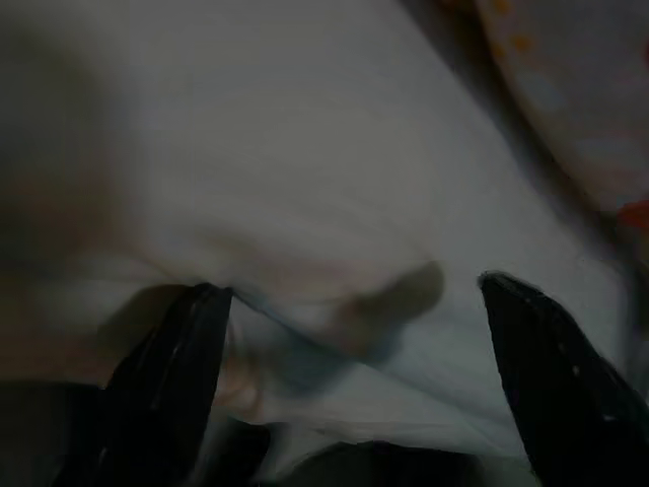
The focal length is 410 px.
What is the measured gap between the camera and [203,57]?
3.43 inches

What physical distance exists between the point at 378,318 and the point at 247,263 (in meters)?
0.049

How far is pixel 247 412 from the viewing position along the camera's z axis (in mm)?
125

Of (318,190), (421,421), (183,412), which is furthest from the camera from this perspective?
(421,421)

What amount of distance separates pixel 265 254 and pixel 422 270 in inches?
2.09

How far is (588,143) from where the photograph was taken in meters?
0.135

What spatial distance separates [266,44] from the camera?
9.6cm

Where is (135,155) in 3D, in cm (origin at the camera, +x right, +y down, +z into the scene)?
(-3.9, -1.7, 8.3)

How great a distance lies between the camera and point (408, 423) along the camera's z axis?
0.152 metres

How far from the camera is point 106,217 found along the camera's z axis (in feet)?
0.274

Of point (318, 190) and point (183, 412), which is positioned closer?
point (183, 412)

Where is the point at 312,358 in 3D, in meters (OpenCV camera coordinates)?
(-0.005, 0.037, 0.131)

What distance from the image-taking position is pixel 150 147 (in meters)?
0.085

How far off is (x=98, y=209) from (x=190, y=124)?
26mm

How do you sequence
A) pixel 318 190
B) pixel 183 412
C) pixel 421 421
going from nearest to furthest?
pixel 183 412 → pixel 318 190 → pixel 421 421

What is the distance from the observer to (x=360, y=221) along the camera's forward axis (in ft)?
0.373

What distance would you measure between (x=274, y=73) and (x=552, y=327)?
3.21 inches

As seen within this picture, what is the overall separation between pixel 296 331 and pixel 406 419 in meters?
0.060

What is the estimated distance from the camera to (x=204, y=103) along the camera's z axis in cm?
9.1

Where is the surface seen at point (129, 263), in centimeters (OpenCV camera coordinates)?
(-4.3, 0.5, 8.9)

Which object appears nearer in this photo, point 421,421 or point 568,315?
point 568,315

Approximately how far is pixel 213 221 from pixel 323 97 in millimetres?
43

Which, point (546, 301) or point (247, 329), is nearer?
point (546, 301)
